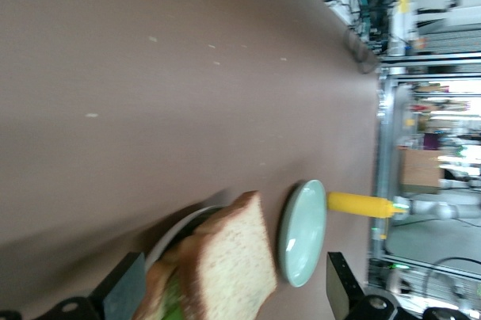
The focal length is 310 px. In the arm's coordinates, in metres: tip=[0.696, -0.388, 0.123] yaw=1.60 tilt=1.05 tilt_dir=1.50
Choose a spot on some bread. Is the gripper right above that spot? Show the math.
Bread: at (226, 269)
Where the gripper would land: (88, 212)
Offset right in the picture ≈ 0.077 m
Offset up in the picture ≈ -0.070 m
Picture right, in the arm's axes = (cos(yaw), sin(yaw)) = (cos(1.60), sin(1.60)) = (-0.029, 1.000)
Picture up, in the arm's axes = (-sin(yaw), cos(yaw)) = (-1.000, -0.029)
Move = offset right · picture right + offset up · picture up = 0.077 · (-0.029, 1.000) + (-0.070) · (-1.000, -0.029) = (0.068, 0.079) m
New position = tip + move = (0.696, -0.388) + (0.068, 0.079) = (0.764, -0.309) m
Length of the move = √(0.068² + 0.079²) = 0.104 m
Lined up (within 0.02 m)? 0.104 ≥ 0.02, so no
